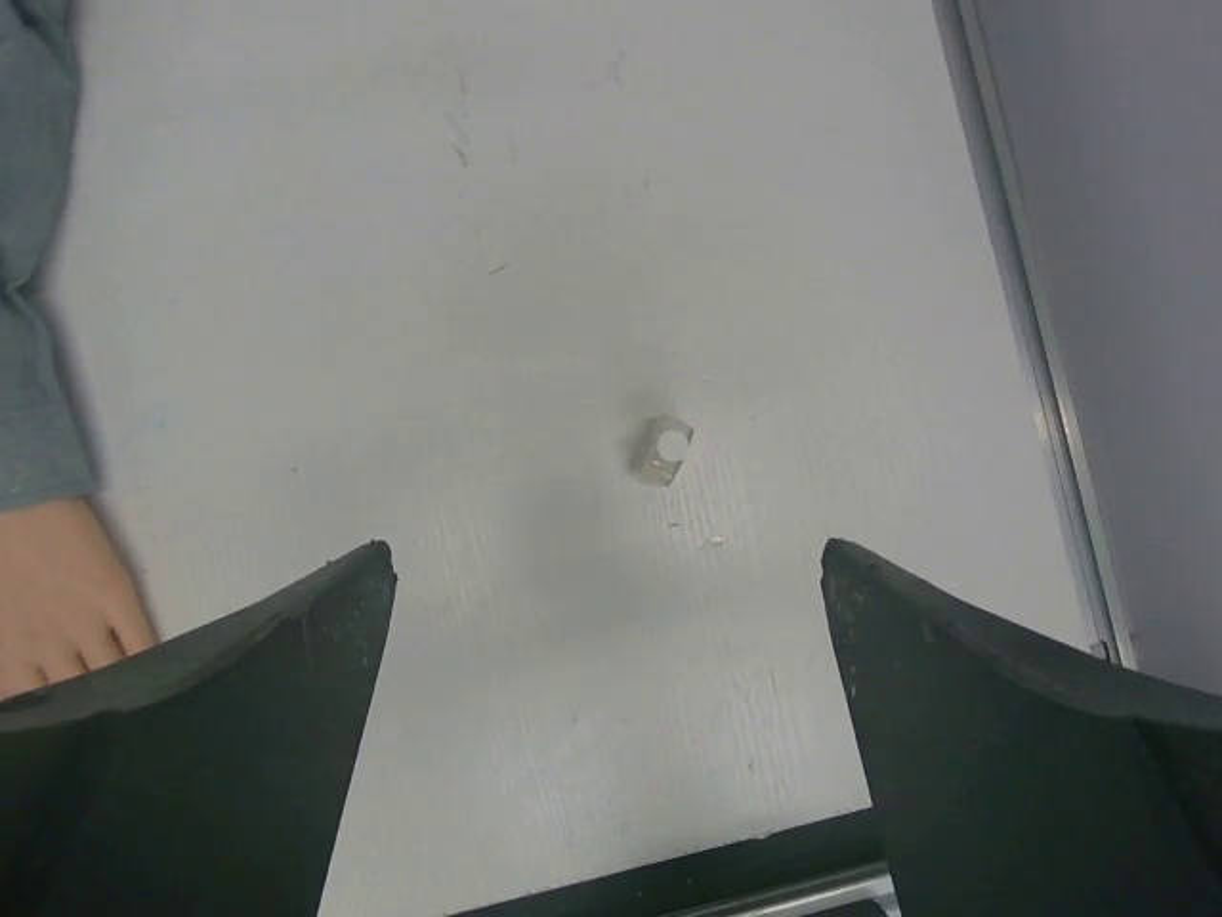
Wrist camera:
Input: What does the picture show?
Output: A small, translucent block-like object with a round white spot sits on a pale surface in front of two dark gripper fingers.
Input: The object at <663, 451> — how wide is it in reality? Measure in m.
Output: 0.027
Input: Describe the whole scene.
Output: A pale, scuffed surface holds one small, clear-looking object with a white round spot near the middle. Two dark gripper fingers reach in from the lower corners, and a metallic strip runs along the right side. At the left edge, part of a person is visible, with grey-blue fabric and bare skin.
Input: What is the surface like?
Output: It is a flat, whitish-grey surface with some scuffs and scratches.
